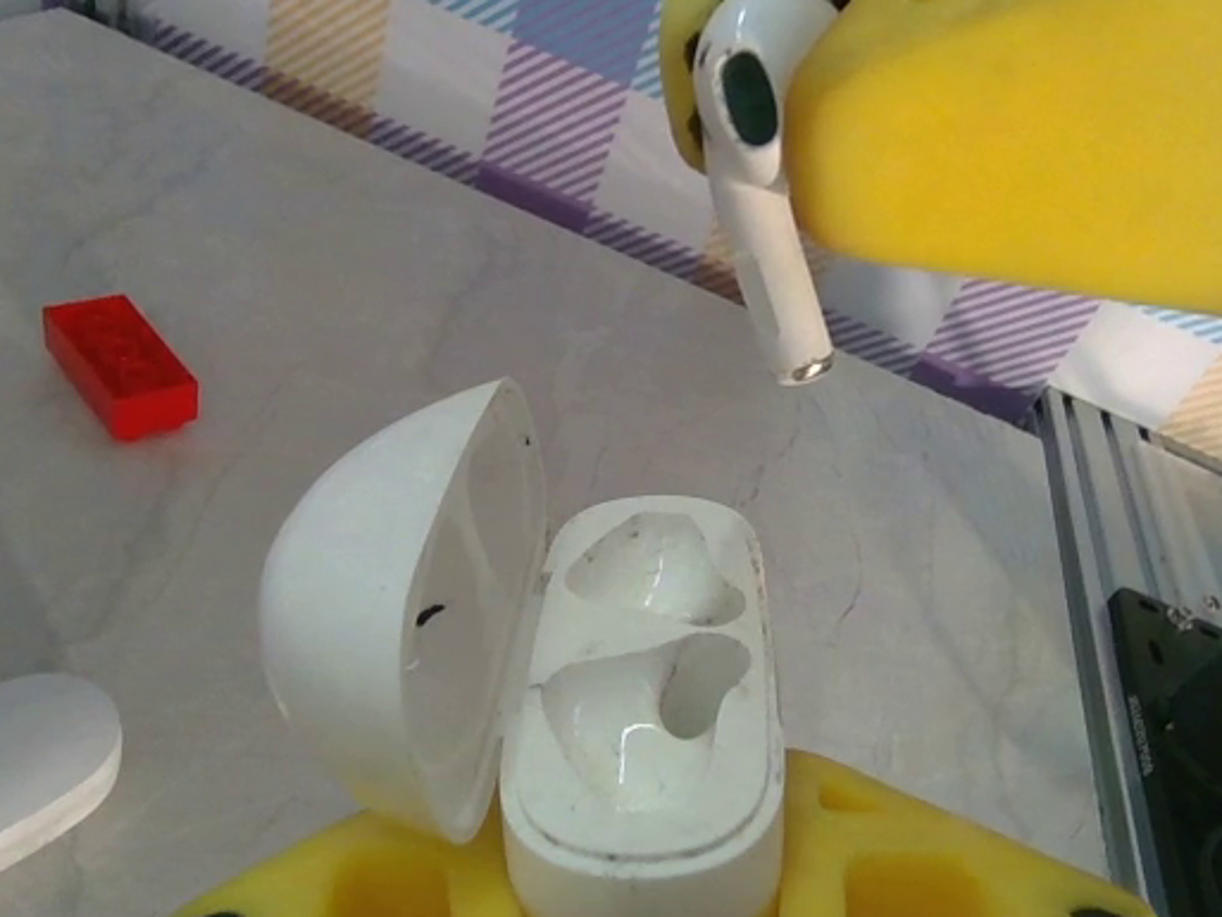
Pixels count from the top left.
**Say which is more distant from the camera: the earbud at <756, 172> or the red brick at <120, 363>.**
The red brick, I'd say.

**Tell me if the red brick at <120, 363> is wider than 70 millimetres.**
no

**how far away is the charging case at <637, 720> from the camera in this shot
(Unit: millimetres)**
I'd say 68 millimetres.

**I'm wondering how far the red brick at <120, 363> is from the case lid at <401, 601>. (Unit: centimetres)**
I'd say 35.3 centimetres.

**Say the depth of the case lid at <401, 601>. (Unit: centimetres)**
Around 5.8 centimetres.

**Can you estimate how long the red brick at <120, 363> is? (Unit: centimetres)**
Approximately 6.7 centimetres.

